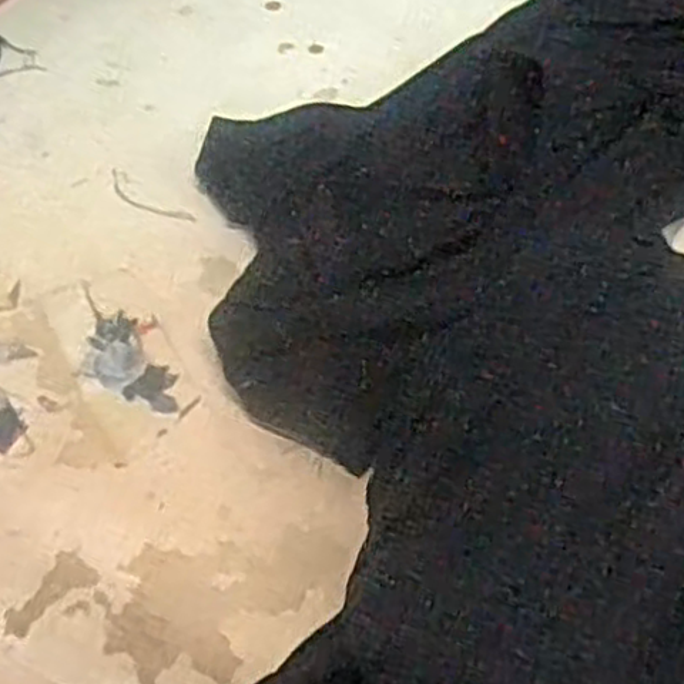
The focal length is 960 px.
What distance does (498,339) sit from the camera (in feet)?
1.251

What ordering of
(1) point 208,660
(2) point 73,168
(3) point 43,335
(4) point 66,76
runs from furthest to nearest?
1. (4) point 66,76
2. (2) point 73,168
3. (3) point 43,335
4. (1) point 208,660

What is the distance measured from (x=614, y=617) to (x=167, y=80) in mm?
389

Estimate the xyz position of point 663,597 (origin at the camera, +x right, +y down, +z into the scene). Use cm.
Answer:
(10.1, 8.1, 32.4)

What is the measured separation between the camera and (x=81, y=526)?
0.376 meters

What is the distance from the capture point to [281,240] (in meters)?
0.417

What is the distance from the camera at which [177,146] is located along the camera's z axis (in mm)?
521

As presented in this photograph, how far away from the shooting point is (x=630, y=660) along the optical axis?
1.027 ft

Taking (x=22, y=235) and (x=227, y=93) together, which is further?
(x=227, y=93)

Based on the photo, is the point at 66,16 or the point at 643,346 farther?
the point at 66,16

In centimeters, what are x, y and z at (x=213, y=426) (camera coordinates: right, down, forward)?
(-5.4, 3.5, 40.3)

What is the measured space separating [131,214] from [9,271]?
68mm

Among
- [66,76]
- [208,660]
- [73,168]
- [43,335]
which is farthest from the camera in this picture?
[66,76]

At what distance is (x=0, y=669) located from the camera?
34.1 cm

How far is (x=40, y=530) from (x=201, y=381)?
9.1 centimetres

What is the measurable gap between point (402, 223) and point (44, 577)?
203 mm

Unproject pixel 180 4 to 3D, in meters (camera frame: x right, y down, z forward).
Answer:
(-0.105, -0.220, 0.610)

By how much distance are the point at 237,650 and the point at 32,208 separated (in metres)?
0.263

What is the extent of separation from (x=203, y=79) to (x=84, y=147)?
0.087 metres

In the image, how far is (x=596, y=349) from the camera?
378mm

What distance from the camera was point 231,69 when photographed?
0.565 meters

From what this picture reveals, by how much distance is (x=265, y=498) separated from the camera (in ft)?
1.253
